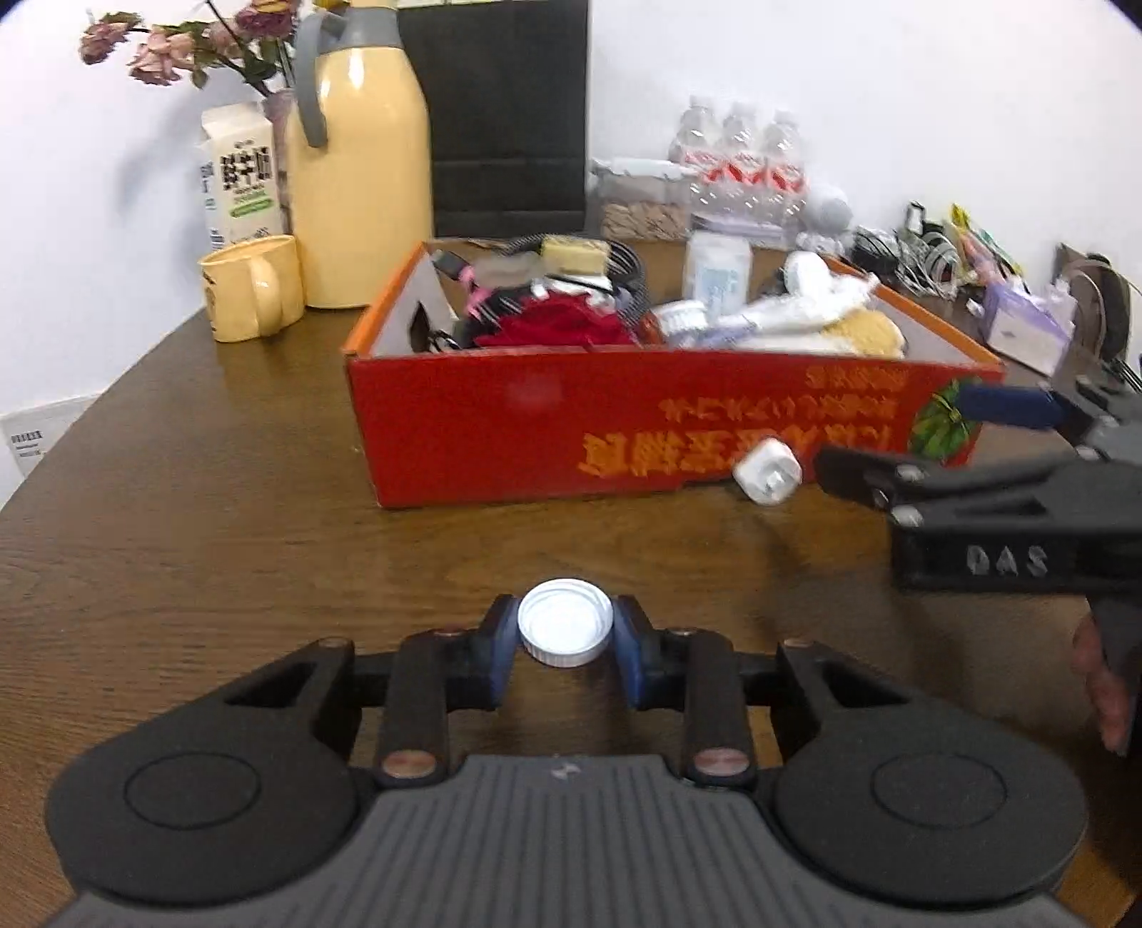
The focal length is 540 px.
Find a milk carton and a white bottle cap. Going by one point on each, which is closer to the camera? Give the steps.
Milk carton: at (238, 178), depth ≈ 40.7 cm
White bottle cap: at (566, 632), depth ≈ 14.3 cm
Depths: 14.3 < 40.7
Closer to the camera: white bottle cap
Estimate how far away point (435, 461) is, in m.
0.203
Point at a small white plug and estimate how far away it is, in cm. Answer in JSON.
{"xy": [768, 471], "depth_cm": 21.9}
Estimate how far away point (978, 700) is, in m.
0.137
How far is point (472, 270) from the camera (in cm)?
23.4
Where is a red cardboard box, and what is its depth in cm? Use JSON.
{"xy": [499, 422], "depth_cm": 19.5}
